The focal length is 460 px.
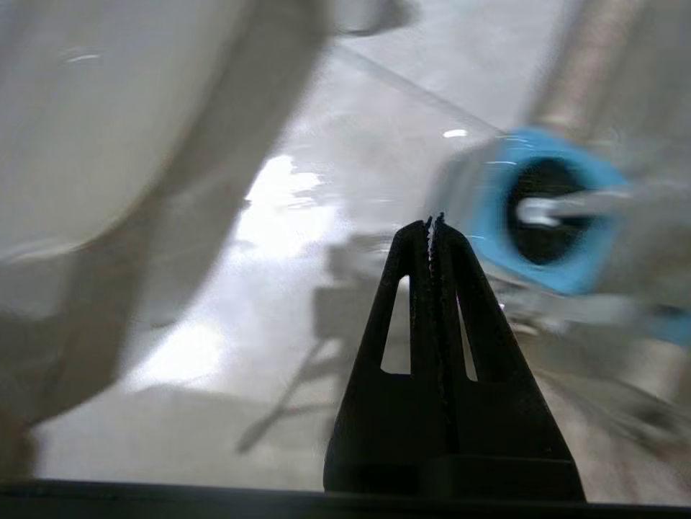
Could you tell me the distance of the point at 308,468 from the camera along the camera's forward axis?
1.680ft

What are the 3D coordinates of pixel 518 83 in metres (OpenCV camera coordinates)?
(0.197, -0.199, 0.513)

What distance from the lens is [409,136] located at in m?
0.505

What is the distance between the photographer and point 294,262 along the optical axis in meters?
0.502

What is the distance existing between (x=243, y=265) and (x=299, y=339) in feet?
0.326

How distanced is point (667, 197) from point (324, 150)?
1.286 feet

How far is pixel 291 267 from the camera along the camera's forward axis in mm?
502

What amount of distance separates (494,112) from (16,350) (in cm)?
56.7

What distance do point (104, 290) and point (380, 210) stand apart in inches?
11.78

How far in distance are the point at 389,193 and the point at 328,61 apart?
151mm

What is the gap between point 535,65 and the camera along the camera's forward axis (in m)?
0.513

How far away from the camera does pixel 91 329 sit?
503 mm

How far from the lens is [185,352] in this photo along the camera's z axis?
50.3 centimetres

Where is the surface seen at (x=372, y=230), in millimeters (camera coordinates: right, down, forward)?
(31, -32, 508)

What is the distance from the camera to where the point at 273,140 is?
0.491 m

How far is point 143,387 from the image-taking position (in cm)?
50.3

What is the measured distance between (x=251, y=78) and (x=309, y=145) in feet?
0.288

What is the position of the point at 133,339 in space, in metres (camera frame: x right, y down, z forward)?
(-0.219, 0.083, 0.502)
